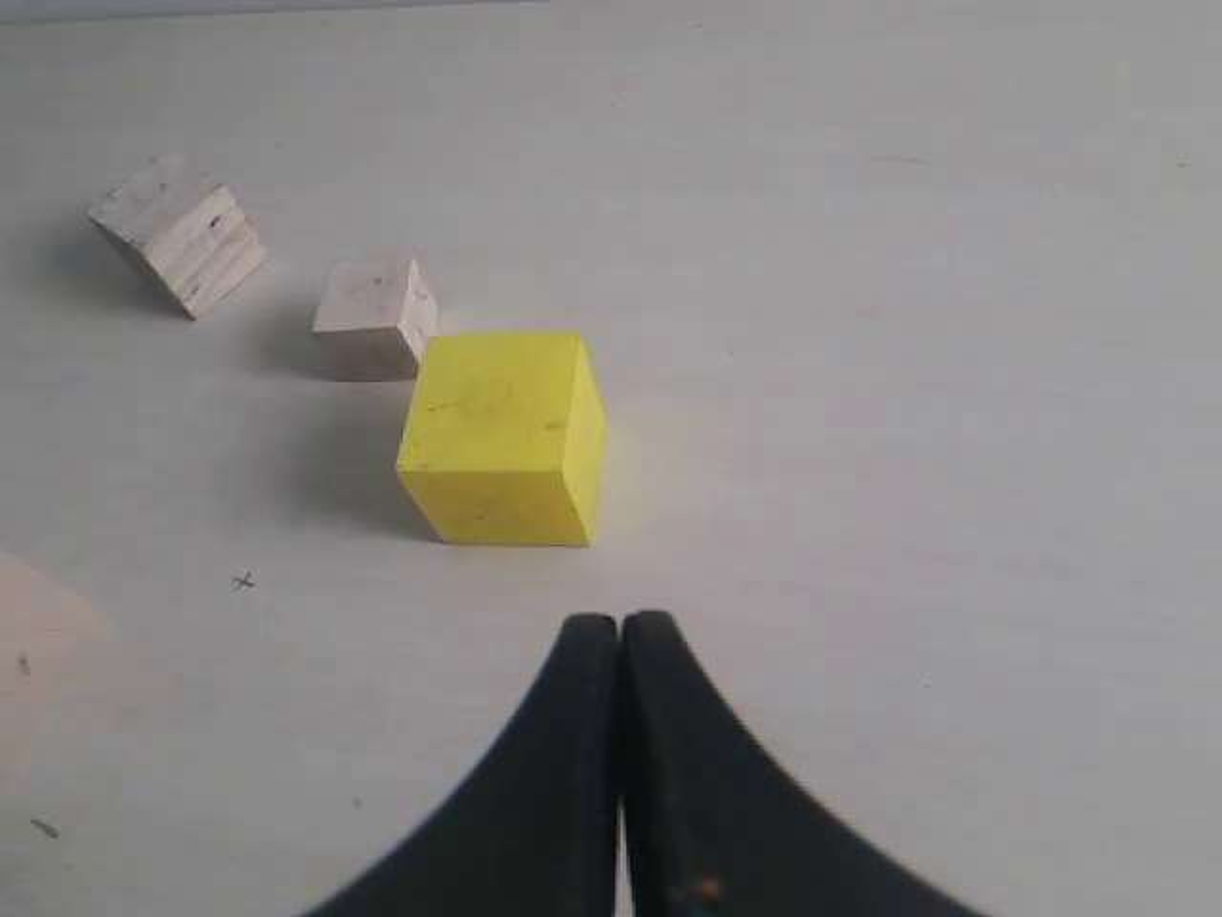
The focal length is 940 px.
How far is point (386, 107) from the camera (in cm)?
54.1
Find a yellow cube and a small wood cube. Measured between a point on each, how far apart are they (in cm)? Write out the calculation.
Yellow cube: at (506, 421), depth ≈ 33.2 cm
Small wood cube: at (176, 220), depth ≈ 43.9 cm
Offset in the image plane ≈ 18.8 cm
Depth offset = 43.9 - 33.2 = 10.7 cm
Distance = √(offset in the image plane² + depth offset²) = √(18.8² + 10.7²) = 21.6 cm
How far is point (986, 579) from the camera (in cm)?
33.5
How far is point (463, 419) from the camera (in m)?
0.335
